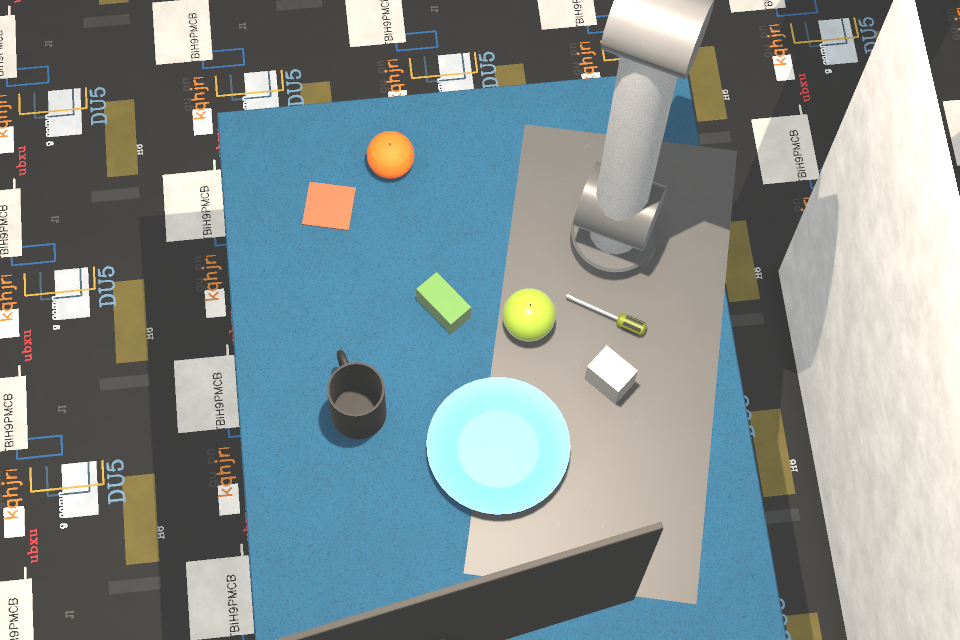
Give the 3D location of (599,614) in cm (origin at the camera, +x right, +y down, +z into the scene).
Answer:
(16.2, 39.9, 257.7)

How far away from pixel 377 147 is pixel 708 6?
0.73 meters

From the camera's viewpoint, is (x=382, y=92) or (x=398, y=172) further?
(x=382, y=92)

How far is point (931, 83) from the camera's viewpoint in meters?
2.70

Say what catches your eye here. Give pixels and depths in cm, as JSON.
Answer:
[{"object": "tile", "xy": [329, 206], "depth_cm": 278.9}, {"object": "plate", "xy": [498, 445], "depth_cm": 265.8}]

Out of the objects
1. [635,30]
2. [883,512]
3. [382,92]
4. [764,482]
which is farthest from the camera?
[382,92]

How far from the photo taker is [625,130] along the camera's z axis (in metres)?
2.38

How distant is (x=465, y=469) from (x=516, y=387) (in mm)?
137

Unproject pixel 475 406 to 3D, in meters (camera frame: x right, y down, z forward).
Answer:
(-0.006, 0.122, 2.674)

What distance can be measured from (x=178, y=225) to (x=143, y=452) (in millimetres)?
470

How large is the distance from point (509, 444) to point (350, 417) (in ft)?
0.78

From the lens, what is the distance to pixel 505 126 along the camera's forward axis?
2.85 m

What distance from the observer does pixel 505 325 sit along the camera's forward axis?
2692 millimetres

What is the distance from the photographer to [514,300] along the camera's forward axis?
2675mm

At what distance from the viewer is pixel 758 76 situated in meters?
3.89

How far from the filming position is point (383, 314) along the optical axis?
2.73 m

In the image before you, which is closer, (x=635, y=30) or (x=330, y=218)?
(x=635, y=30)

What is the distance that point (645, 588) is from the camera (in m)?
2.59
